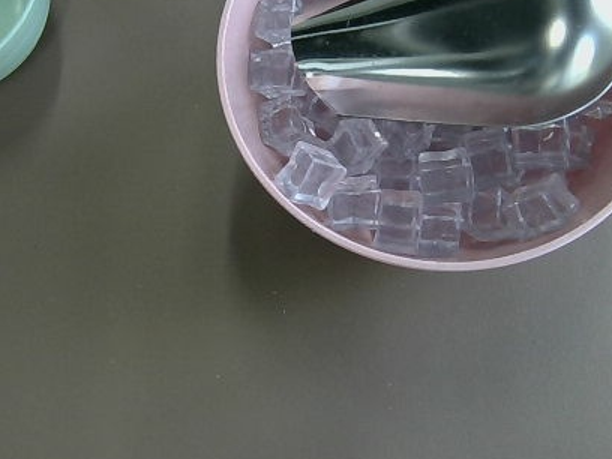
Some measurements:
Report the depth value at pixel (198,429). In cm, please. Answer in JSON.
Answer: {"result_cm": 36.5}
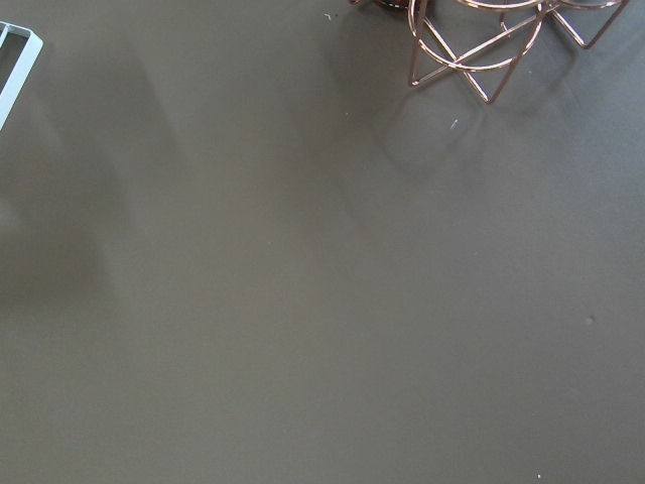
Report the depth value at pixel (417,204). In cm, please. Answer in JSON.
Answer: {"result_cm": 34.3}
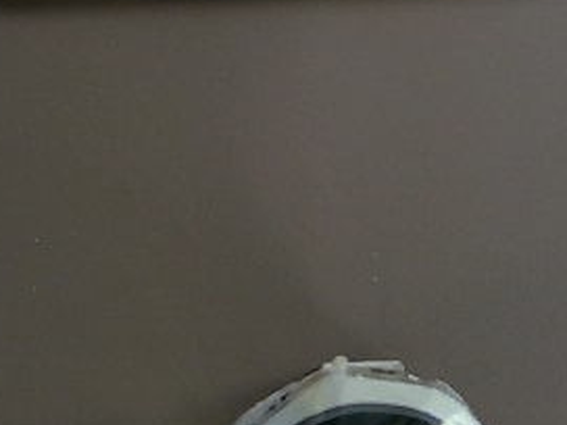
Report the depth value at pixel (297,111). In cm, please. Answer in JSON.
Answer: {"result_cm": 37.0}
